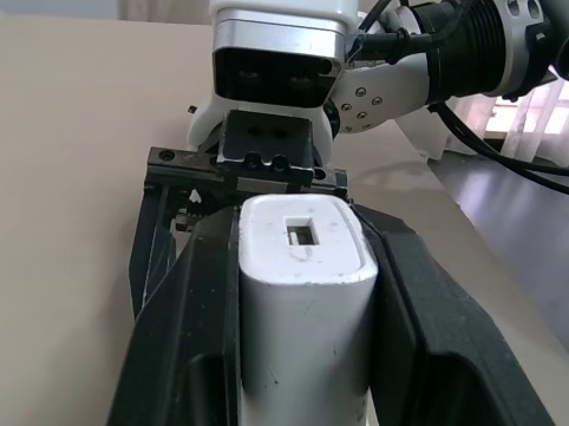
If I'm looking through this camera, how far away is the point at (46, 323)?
Roughly 18.4 centimeters
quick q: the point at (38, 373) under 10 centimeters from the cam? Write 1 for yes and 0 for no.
0
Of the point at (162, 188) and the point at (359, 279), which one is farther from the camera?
The point at (162, 188)
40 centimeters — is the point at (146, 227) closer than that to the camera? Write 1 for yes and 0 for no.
1
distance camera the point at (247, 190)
Roughly 18.2 centimeters
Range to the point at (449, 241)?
Roughly 26.8 centimeters
